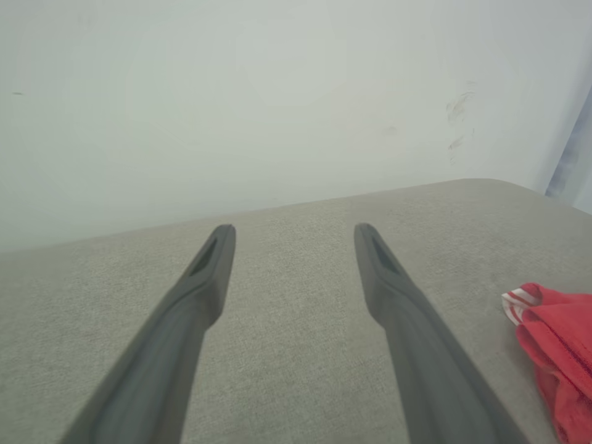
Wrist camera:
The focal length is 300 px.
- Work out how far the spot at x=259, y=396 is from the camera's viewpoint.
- 0.204 m
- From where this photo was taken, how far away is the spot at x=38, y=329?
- 0.251 m
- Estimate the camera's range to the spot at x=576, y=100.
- 0.823 m
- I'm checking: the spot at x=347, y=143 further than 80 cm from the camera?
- No
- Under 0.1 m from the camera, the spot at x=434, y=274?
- No
